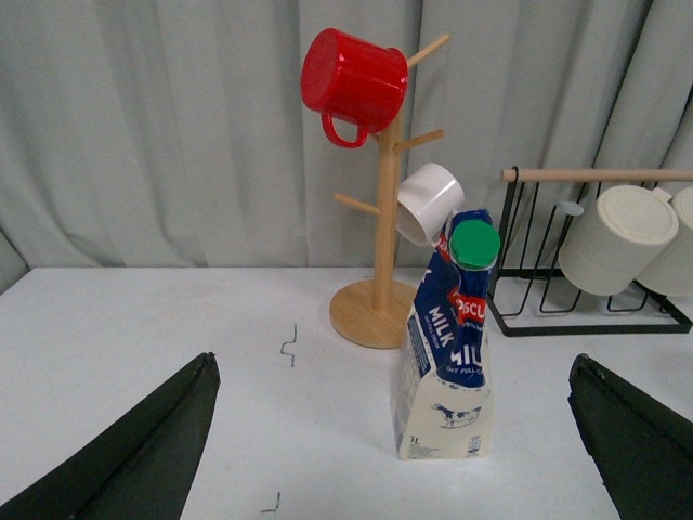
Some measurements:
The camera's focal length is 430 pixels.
Q: Working leftmost-first in the camera view, which should be grasped before the other, the cup or the green cap near (474, 241)?
A: the cup
Q: If the image were wrongly displayed as its mirror image, which way would one look from the cup to find the green cap near (474, 241), right or left?
A: left
Q: Working up from the photo's lower edge, would the green cap near (474, 241) be met later than the cup?
A: no
